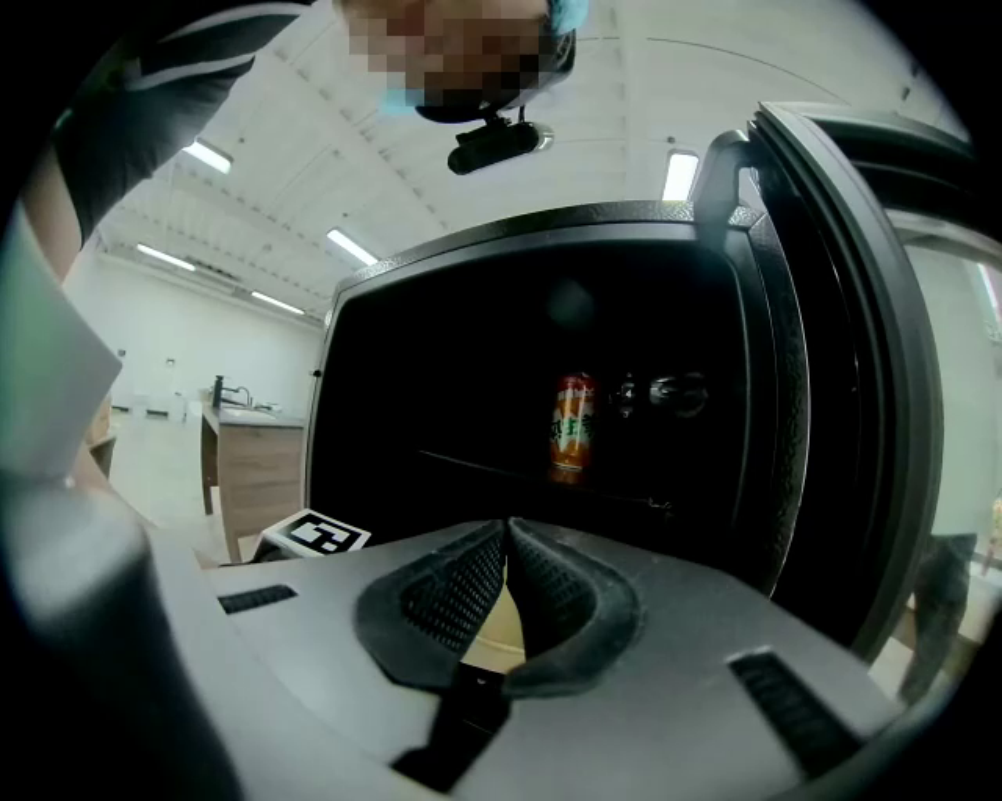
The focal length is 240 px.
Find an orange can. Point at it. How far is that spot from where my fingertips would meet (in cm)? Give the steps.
Where the fingertips would meet: at (492, 506), depth ≈ 10.7 cm
Orange can: at (572, 427), depth ≈ 28.6 cm
Ahead = object depth − fingertip depth = 28.6 − 10.7 = 17.9 cm
Right of the fingertips ≈ 8.6 cm
Down from the fingertips ≈ -1.1 cm
Total distance = √(ahead² + right² + down²) = √(17.9² + 8.6² + (-1.1)²) = 19.9 cm
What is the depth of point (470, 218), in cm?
230.7
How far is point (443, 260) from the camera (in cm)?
16.4
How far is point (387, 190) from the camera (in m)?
1.882
